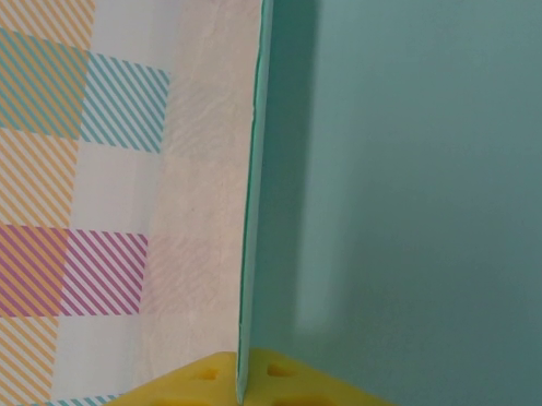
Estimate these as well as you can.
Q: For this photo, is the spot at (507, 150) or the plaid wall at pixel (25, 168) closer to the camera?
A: The spot at (507, 150) is closer.
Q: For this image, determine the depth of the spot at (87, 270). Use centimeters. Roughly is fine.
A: The depth is 42 centimeters.
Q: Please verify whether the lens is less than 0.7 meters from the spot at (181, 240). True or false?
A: True
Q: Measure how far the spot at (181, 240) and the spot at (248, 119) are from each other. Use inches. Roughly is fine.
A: Somewhere around 5 inches.
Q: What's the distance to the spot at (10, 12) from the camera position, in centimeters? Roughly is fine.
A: 37 centimeters.
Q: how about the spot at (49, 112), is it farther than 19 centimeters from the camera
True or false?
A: True
